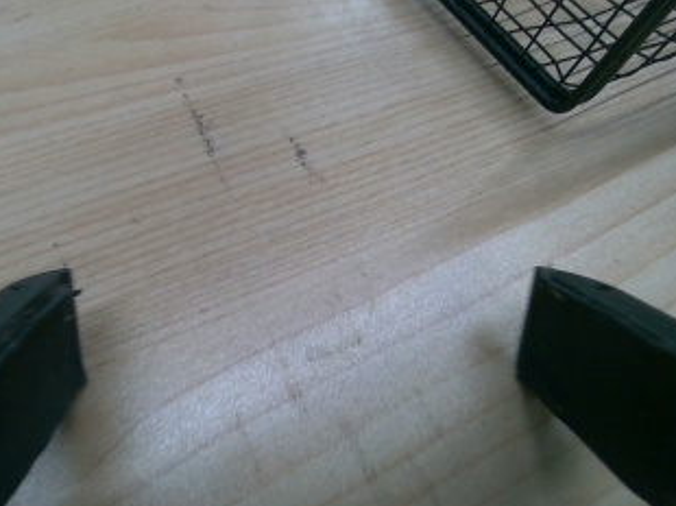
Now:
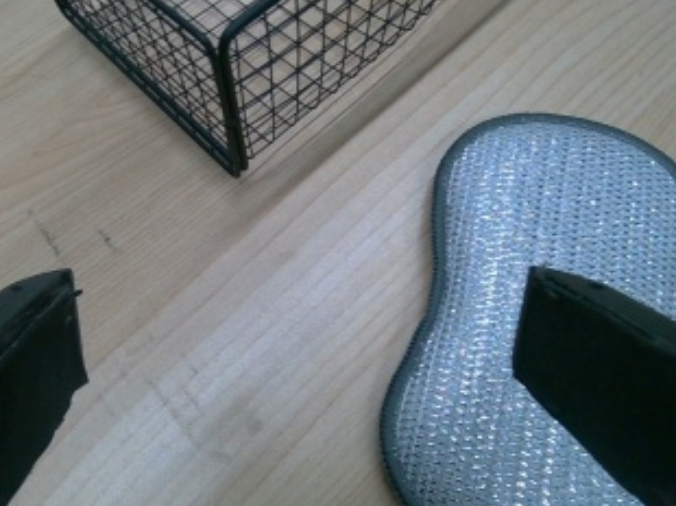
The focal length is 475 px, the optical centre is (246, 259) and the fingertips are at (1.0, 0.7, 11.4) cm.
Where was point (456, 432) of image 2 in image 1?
out of view
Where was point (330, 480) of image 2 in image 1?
out of view
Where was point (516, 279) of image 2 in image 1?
out of view
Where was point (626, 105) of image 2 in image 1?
out of view
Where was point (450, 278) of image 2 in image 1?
out of view
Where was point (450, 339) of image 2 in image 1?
out of view
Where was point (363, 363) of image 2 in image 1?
out of view
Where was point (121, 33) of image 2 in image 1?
out of view
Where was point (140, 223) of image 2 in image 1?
[362, 144]
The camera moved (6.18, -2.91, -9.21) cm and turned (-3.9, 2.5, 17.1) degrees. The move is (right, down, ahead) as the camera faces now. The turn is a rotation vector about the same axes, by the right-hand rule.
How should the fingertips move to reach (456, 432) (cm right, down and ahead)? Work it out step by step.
In image 1: out of view, so can't triangulate
Depth by eye ≈ 15.9 cm
Right of the camera = (x − centre x) × depth ÷ focal length = (456 − 246) × 15.9 ÷ 475 = 7.0 cm
Down from the camera = (y − centre y) × depth ÷ focal length = (432 − 259) × 15.9 ÷ 475 = 5.8 cm
Offset = (right, down, depth) − fingertips = (7.0, 5.8, 15.9) − (1.0, 0.7, 11.4) = (6.0, 5.1, 4.5) cm
Would closing now pinch that exact spot? no
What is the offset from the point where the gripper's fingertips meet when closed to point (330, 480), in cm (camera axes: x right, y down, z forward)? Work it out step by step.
In image 1: out of view, so can't triangulate
Depth by eye ≈ 17.0 cm
Right of the camera = (x − centre x) × depth ÷ focal length = (330 − 246) × 17.0 ÷ 475 = 3.0 cm
Down from the camera = (y − centre y) × depth ÷ focal length = (480 − 259) × 17.0 ÷ 475 = 7.9 cm
Offset = (right, down, depth) − fingertips = (3.0, 7.9, 17.0) − (1.0, 0.7, 11.4) = (2.0, 7.2, 5.6) cm
Would closing now pinch that exact spot? no
